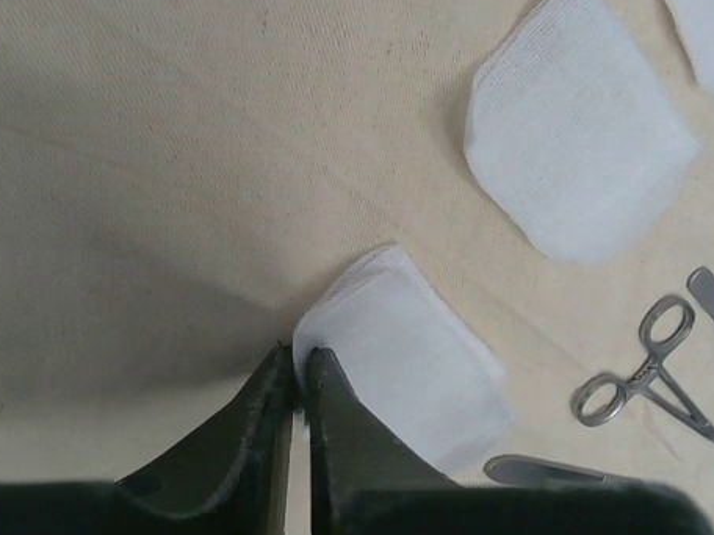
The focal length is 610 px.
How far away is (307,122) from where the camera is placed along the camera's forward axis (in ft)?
0.405

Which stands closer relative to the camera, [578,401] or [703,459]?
[578,401]

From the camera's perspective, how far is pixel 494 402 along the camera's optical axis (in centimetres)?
19.1

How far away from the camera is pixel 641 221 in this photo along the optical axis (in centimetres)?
17.4

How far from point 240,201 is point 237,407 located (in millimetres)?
44

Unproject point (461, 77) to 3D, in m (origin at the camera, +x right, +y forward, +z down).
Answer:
(0.023, 0.134, -0.042)

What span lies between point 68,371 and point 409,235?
0.272ft

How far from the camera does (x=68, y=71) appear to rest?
0.101 metres

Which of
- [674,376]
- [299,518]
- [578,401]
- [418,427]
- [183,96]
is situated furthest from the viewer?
[674,376]

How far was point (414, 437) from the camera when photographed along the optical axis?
181 millimetres

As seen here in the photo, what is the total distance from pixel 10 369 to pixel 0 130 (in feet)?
0.166

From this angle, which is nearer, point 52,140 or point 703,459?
point 52,140

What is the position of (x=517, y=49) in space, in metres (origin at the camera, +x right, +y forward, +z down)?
(0.035, 0.135, -0.048)

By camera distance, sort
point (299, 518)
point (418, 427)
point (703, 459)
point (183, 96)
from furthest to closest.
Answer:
point (703, 459) → point (418, 427) → point (183, 96) → point (299, 518)

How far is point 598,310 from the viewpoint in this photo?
198mm

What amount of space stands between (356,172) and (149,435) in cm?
8.0

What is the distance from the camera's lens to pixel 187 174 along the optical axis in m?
0.118

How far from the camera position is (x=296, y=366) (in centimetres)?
13.8

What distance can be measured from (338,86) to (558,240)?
0.258 feet

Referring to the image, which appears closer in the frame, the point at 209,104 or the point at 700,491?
the point at 209,104

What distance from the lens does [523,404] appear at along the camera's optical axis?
207mm

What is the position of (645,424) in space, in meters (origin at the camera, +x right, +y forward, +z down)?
(0.117, 0.251, 0.064)
